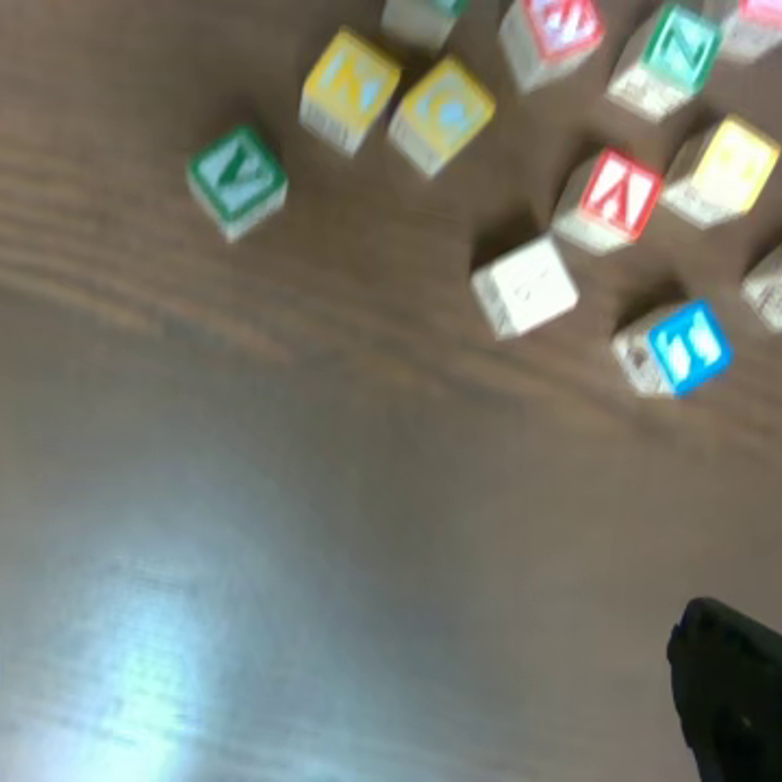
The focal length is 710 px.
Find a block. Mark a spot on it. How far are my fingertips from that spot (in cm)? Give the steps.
Where the fingertips would meet: pixel (320, 641), depth ≈ 9.5 cm
Block: pixel (352, 83), depth ≈ 28.3 cm
Ahead = object depth - fingertip depth = 28.3 - 9.5 = 18.8 cm
Right of the fingertips ≈ 1.1 cm
Down from the fingertips ≈ -15.7 cm
Total distance = √(ahead² + right² + down²) = √(18.8² + 1.1² + (-15.7)²) = 24.5 cm
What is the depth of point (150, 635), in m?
0.31
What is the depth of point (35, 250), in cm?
30.1
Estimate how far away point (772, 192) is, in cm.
33.3
